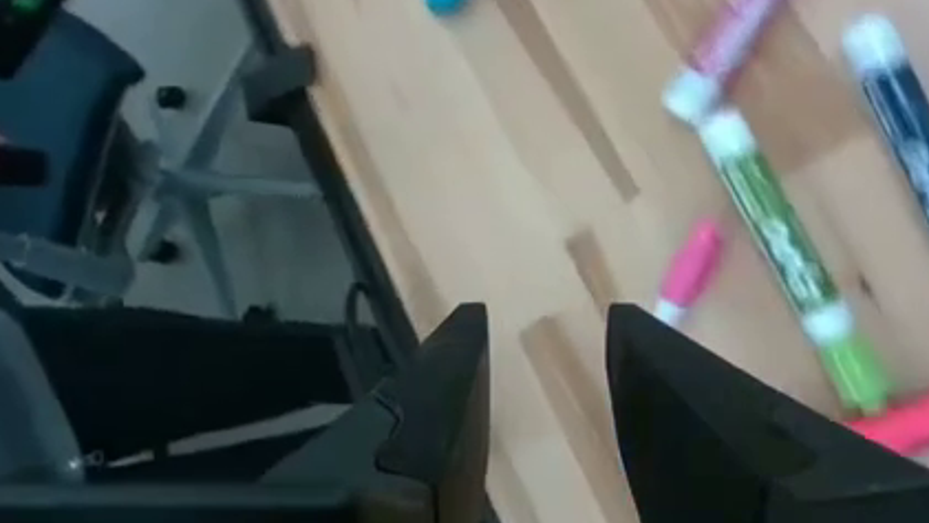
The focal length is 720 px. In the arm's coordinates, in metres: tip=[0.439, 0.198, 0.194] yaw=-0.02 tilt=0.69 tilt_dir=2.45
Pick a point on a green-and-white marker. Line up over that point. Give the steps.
Green-and-white marker: at (786, 259)
Spot straight below the gripper: (781, 275)
Error right in the picture ≈ 0.002 m
Error up in the picture ≈ 0.006 m
Picture right, in the arm's axes = (cos(yaw), sin(yaw)) = (cos(-0.02), sin(-0.02)) = (1.000, -0.020)
Picture up, in the arm's axes = (-sin(yaw), cos(yaw)) = (0.020, 1.000)
Move = error right · picture right + error up · picture up = 0.002 · (1.000, -0.020) + 0.006 · (0.020, 1.000) = (0.002, 0.006) m
Target = tip + move = (0.439, 0.198) + (0.002, 0.006) = (0.441, 0.204) m
Length of the move = √(0.002² + 0.006²) = 0.006 m
Lined up to begin with (within 0.02 m)? 0.006 < 0.02, so yes
